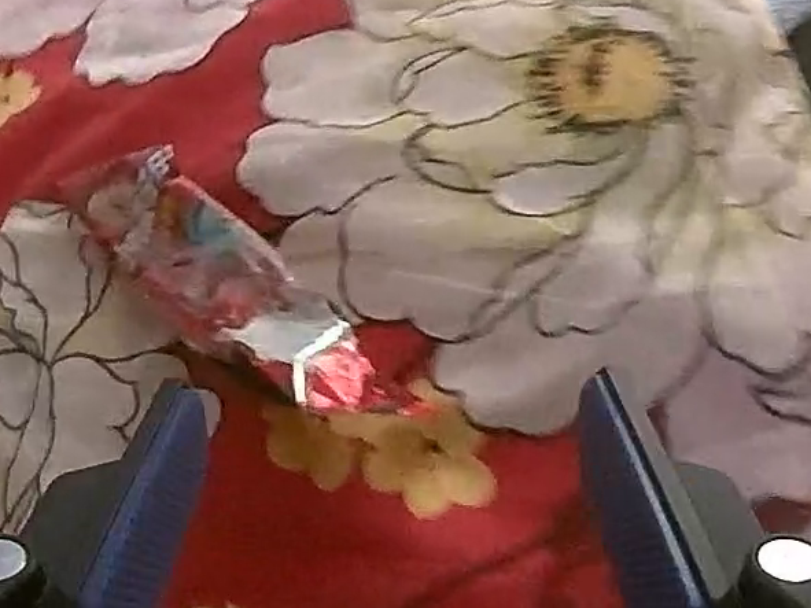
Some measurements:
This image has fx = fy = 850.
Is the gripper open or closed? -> It is open
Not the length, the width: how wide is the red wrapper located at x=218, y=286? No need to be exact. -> Something like 25 millimetres.
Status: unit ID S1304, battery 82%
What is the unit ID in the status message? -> S1304
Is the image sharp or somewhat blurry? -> Somewhat blurry
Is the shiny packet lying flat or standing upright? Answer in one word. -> Flat
